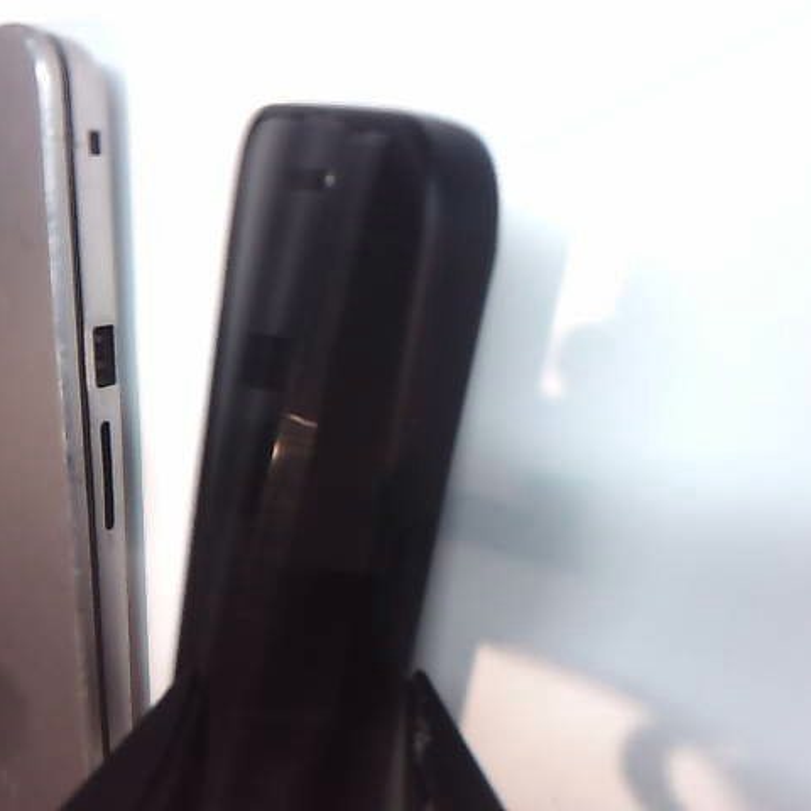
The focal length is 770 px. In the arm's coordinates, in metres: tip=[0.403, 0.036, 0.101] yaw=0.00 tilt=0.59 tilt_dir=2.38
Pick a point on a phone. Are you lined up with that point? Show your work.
Phone: pixel (338, 406)
Spot straight below the gripper: (474, 553)
Offset right in the image: about -0.012 m
Offset up in the image: about 0.032 m
Image right, in the arm's axes = (cos(yaw), sin(yaw)) = (cos(0.00), sin(0.00)) = (1.000, 0.000)
Image up, in the arm's axes = (-sin(yaw), cos(yaw)) = (0.000, 1.000)
Move = offset right * image right + offset up * image up = -0.012 * (1.000, 0.000) + 0.032 * (0.000, 1.000) = (-0.012, 0.032) m
Target = tip + move = (0.403, 0.036) + (-0.012, 0.032) = (0.391, 0.068) m
Length of the move = sqrt((-0.012)^2 + 0.032^2) = 0.034 m
Lined up (within 0.02 m)? 0.034 >= 0.02, so no
